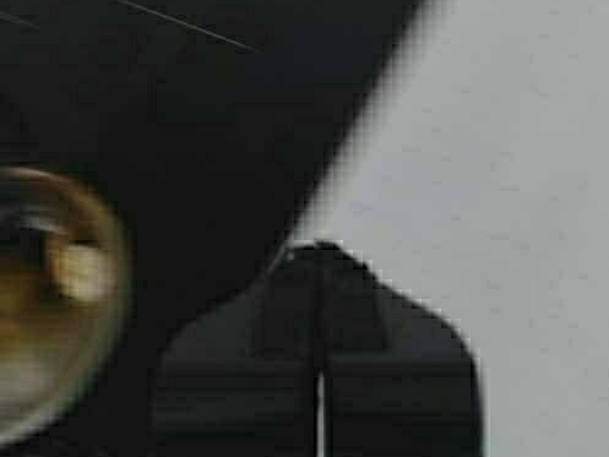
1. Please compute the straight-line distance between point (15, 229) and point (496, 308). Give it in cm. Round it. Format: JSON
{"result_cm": 33}
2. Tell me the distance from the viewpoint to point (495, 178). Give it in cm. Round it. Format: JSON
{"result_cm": 51}
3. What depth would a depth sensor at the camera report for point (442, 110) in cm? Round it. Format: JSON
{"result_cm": 54}
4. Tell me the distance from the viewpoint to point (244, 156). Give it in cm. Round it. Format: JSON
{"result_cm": 55}
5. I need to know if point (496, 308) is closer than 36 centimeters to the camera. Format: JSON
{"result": false}
